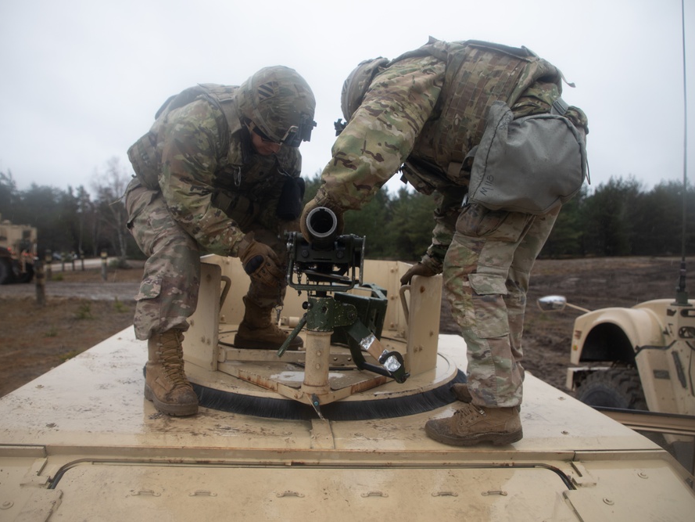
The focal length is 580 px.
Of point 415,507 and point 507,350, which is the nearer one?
point 415,507

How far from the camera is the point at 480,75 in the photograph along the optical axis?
2.33m

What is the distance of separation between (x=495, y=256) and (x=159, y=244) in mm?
1508

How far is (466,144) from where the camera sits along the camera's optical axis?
2.42 m

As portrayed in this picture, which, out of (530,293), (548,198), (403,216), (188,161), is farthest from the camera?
(530,293)

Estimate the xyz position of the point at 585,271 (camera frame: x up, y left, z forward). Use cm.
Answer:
(-31, -674, 1645)

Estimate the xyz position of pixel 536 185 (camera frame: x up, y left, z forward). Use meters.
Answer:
(0.28, -0.69, 2.12)

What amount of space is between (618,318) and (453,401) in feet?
7.41

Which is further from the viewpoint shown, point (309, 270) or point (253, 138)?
point (253, 138)

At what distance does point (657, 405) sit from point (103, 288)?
53.7ft

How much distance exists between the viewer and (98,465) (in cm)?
196

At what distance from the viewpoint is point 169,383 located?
250cm

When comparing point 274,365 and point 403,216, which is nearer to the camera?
point 274,365

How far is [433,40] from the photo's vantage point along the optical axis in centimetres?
245

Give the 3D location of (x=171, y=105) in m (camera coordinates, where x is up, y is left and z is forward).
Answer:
(0.80, 0.91, 3.00)

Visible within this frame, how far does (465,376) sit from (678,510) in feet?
4.25

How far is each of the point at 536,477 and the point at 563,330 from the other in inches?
380

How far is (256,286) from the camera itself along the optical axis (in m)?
3.33

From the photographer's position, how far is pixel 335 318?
7.84 feet

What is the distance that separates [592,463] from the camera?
214cm

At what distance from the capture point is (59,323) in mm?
11316

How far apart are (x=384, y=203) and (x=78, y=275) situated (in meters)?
15.4

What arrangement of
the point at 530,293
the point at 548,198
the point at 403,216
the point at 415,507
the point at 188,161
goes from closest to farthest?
1. the point at 415,507
2. the point at 548,198
3. the point at 188,161
4. the point at 403,216
5. the point at 530,293
